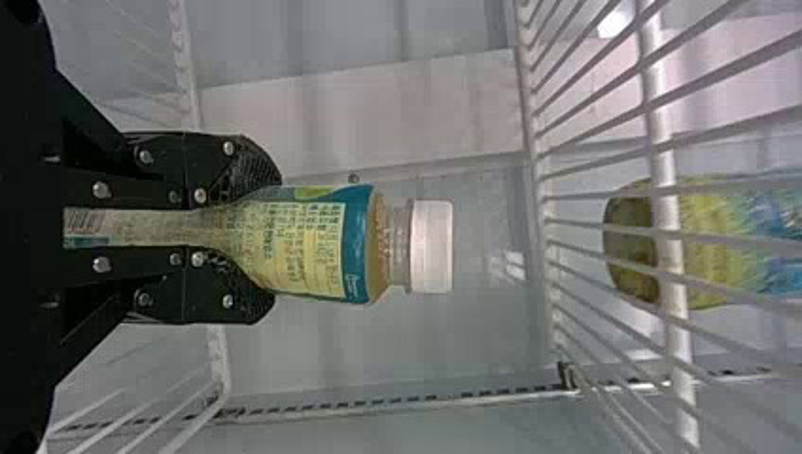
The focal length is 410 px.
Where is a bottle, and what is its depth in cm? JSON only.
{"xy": [324, 244], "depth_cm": 16.8}
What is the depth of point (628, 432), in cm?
23.4
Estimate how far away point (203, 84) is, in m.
0.357
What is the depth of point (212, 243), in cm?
17.7
